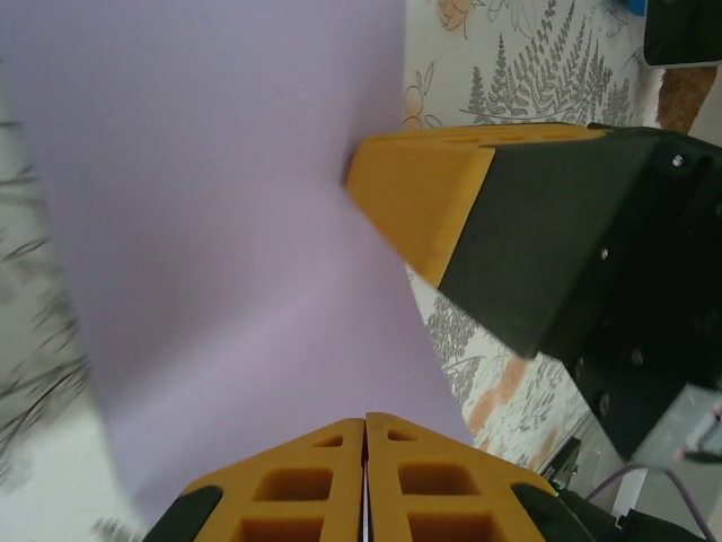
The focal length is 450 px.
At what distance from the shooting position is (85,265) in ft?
0.273

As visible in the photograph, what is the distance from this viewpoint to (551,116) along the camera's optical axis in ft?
0.703

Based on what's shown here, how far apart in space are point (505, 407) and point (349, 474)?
25.1cm

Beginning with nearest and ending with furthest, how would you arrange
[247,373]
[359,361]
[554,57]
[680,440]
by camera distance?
[680,440], [247,373], [359,361], [554,57]

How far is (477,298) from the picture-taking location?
10.9cm

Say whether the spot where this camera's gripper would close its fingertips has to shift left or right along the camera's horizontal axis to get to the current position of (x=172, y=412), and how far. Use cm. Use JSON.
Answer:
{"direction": "left", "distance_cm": 4.6}

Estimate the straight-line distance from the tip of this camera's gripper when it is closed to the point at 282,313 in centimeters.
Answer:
4.4

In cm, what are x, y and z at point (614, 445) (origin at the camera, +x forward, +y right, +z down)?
(10.3, 6.0, 4.1)

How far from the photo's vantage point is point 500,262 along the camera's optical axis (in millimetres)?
105

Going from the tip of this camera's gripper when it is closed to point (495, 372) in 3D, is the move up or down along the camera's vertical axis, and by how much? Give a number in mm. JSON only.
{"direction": "down", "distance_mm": 24}

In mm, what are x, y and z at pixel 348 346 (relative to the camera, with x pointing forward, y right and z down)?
(149, -3, 25)

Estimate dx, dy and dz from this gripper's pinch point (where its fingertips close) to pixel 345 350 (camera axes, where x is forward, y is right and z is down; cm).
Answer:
(5.5, -0.5, -0.8)

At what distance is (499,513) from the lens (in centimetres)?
5.6

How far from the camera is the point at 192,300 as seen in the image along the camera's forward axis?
0.102m

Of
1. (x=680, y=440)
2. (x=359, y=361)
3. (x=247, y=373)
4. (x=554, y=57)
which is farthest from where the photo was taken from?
(x=554, y=57)

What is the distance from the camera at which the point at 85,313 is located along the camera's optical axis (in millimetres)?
86

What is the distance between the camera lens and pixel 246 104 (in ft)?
0.321

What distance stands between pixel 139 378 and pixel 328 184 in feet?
0.220

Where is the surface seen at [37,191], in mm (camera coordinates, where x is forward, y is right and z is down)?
(75, -54, -14)

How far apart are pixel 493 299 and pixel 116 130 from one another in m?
0.089

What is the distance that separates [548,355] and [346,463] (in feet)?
0.241

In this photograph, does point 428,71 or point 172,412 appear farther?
point 428,71

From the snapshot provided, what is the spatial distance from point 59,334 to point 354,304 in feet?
0.273

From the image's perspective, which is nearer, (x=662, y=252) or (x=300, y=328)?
(x=662, y=252)

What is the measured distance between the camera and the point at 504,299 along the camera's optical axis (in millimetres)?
109

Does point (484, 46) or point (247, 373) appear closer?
point (247, 373)

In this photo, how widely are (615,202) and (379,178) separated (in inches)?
2.17
